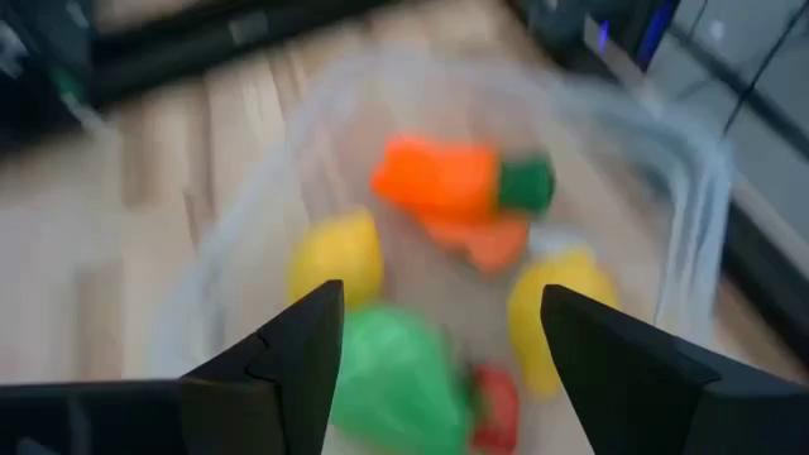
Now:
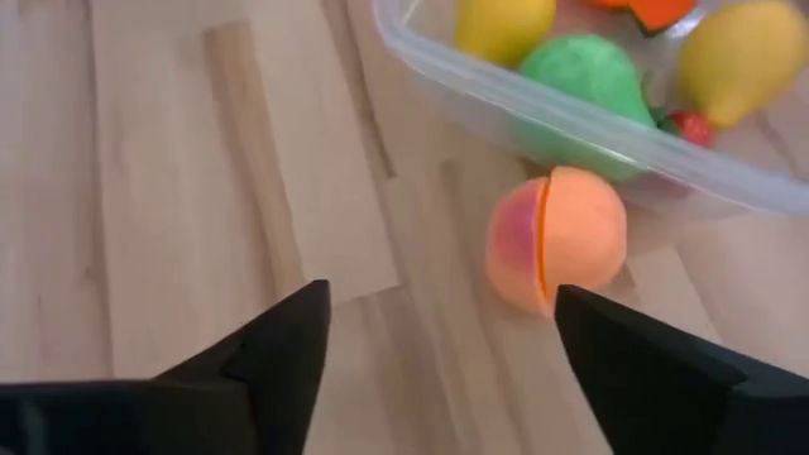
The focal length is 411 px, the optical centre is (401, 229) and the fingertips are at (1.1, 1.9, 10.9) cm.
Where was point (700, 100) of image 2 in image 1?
[523, 355]
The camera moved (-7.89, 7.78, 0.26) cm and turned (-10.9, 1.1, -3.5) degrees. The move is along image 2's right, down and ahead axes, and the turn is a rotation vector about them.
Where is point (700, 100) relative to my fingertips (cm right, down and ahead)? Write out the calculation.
Match in image 1: (523, 355)
Lens distortion: small
With the camera's turn undone = (523, 355) rotated by (10.9, -1.1, 3.5) degrees = (505, 279)
Shift in x = 505 − 700 = -195 px
Pixels from centre = 505 − 401 = 104 px
Depth = (focal length × move right − pixels from centre × move ahead) ÷ shift = (411 × (-7.89) − 104 × 0.26) ÷ (-195) = (-3242.79 − 27.04) ÷ (-195) = -3269.83 ÷ (-195) = 16.8 cm
Right of the camera ≈ 12.4 cm
Down from the camera ≈ -5.4 cm
From the fingertips = (right, down, depth) − fingertips = (12.4, -5.4, 16.8) − (1.1, 1.9, 10.9) = (11.3, -7.3, 5.9) cm
If I closed now, would that point be between the fingertips? no
